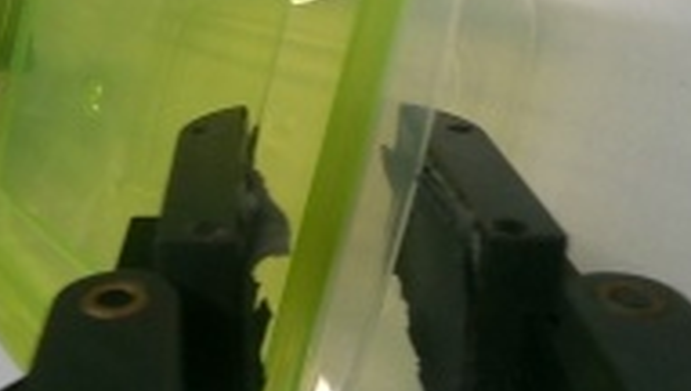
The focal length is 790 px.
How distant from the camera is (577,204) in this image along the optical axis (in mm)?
132

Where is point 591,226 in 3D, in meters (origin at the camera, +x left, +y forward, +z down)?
(-0.038, 0.130, 0.005)

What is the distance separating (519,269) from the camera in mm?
74

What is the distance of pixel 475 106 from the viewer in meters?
0.139

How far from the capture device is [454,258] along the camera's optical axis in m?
0.080

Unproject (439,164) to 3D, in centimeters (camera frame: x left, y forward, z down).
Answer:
(-1.0, 8.9, -0.4)

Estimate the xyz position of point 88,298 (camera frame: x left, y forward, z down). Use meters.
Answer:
(0.023, 0.068, 0.009)

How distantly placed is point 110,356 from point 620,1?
0.105 metres

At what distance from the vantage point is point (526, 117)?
140mm

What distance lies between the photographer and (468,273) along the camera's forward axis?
0.247ft

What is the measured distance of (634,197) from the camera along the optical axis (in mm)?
126

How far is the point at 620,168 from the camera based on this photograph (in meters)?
0.128

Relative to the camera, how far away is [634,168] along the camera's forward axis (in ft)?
0.416
